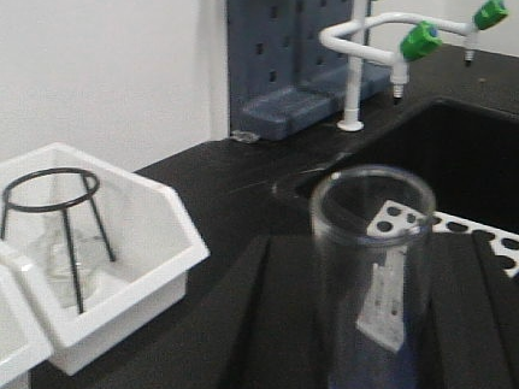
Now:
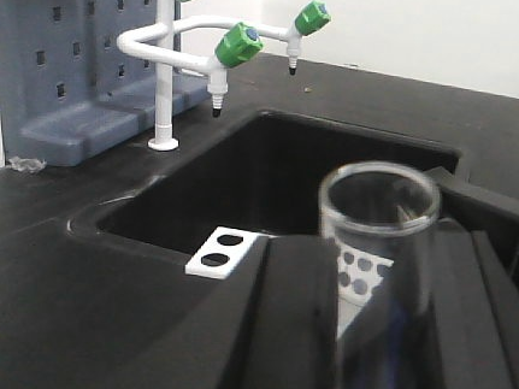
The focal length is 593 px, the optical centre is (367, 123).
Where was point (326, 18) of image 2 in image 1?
[504, 13]
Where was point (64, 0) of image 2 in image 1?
[280, 1]
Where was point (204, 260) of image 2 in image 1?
[378, 226]
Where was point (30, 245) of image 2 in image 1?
[248, 200]
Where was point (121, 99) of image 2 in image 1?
[318, 85]
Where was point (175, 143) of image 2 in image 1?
[360, 125]
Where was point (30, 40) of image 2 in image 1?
[253, 34]
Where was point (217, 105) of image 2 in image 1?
[397, 94]
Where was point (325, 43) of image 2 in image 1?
[504, 35]
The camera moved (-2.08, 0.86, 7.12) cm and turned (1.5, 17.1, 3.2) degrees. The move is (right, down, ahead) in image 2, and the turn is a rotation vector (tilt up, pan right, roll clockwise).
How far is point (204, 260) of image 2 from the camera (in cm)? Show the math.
In image 1: (378, 226)
Lens distortion: small
With the camera's turn undone = (378, 226) rotated by (-1.5, -17.1, -3.2) degrees = (203, 251)
Shift in y = 251 - 260 = -9 px, too small to triangulate
Depth by eye ≈ 50.4 cm
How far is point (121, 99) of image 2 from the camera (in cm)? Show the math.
In image 1: (318, 85)
Lens distortion: small
With the camera's turn undone = (318, 85) rotated by (-1.5, -17.1, -3.2) degrees = (128, 107)
Shift in y = 107 - 99 = 8 px, too small to triangulate
Depth by eye ≈ 95.9 cm
